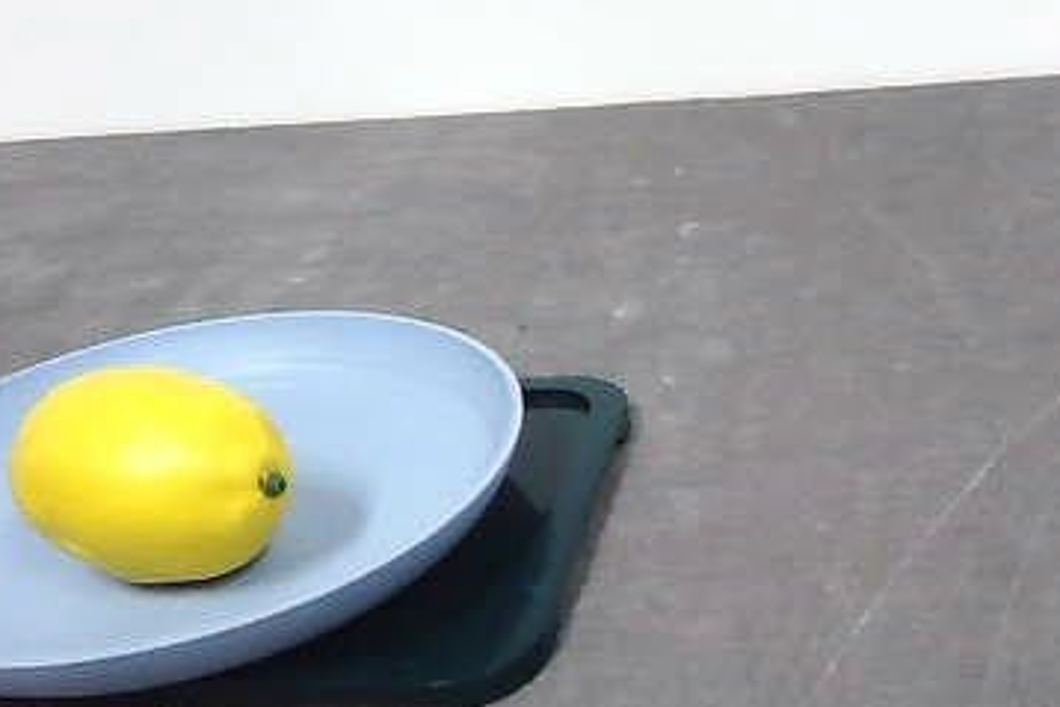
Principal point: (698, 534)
Suppose the camera sits at the origin with axes x forward, y left, z up. Where, in m, is the lemon?

[0.337, 0.138, 0.016]

